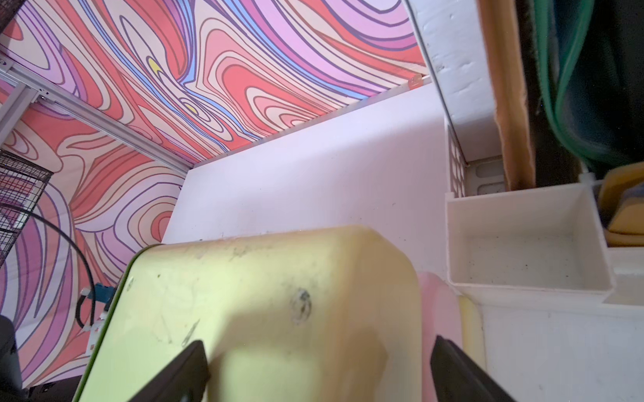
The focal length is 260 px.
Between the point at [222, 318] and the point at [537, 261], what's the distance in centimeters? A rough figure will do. 26 centimetres.
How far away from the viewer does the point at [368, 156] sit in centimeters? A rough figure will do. 41 centimetres.
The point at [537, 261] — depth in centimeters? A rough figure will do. 23 centimetres.
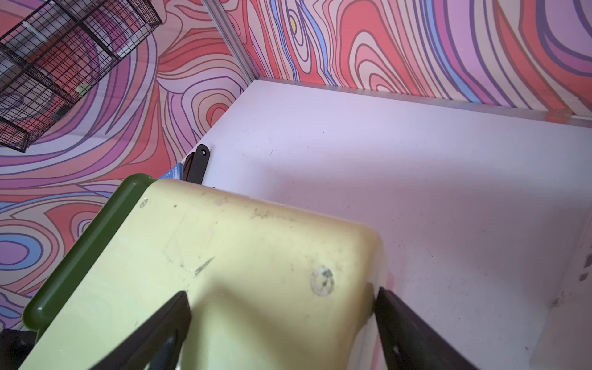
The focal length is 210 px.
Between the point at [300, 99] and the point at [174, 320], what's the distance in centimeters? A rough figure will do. 55 centimetres.
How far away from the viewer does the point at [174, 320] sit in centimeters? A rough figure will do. 8 centimetres.
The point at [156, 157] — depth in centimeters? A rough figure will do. 67 centimetres.
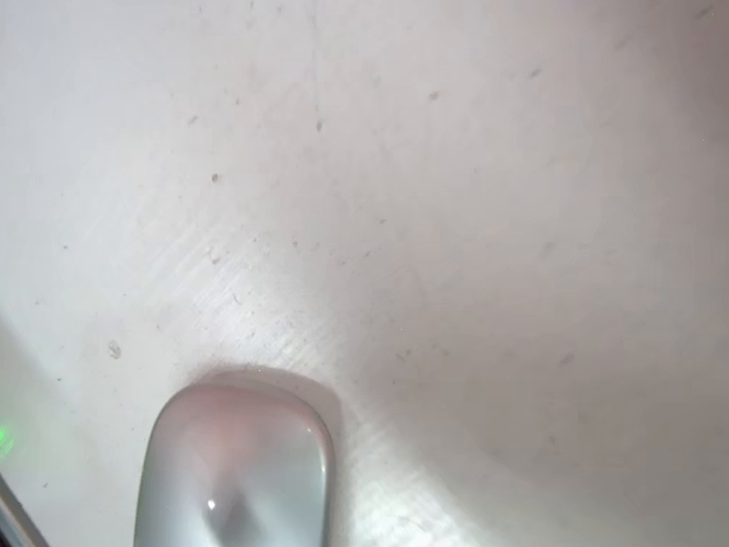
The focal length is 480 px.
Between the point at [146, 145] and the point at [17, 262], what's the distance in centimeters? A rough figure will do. 6 centimetres.
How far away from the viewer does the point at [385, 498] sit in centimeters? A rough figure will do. 12 centimetres.
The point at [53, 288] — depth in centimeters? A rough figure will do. 15 centimetres.
